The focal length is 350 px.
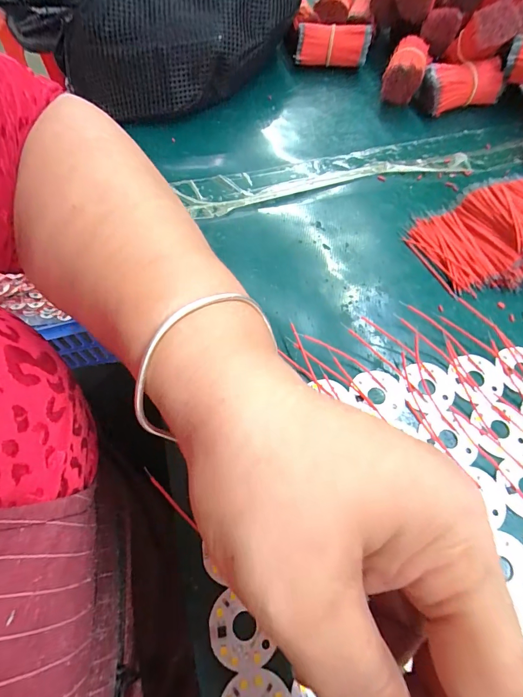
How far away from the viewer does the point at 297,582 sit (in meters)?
0.08

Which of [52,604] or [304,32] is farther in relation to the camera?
[304,32]

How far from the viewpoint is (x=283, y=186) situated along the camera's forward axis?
11.66 inches

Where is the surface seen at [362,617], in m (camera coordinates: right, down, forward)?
(0.025, 0.066, 0.087)

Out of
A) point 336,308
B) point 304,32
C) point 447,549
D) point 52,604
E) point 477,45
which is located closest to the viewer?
point 447,549

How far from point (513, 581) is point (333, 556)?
0.14 m

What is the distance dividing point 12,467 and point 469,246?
0.30m

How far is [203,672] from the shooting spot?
0.15 meters

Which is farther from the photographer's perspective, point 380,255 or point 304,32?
point 304,32

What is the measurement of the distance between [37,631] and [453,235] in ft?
1.05

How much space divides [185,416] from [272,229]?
0.20 meters

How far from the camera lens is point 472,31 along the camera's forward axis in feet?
1.01

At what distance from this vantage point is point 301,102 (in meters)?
0.35

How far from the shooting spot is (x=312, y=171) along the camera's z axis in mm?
305

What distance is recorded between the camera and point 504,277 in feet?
0.80

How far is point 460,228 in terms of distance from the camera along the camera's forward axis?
26.0 cm

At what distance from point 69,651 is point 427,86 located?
0.47m

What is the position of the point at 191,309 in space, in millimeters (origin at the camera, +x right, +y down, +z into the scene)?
(-25, -14, 128)

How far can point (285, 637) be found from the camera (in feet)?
0.27

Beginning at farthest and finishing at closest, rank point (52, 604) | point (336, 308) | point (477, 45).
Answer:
point (477, 45), point (336, 308), point (52, 604)

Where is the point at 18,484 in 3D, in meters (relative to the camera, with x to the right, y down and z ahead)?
(-0.102, 0.057, 0.149)

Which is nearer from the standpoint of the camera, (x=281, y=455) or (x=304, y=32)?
(x=281, y=455)

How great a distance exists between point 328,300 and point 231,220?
101mm
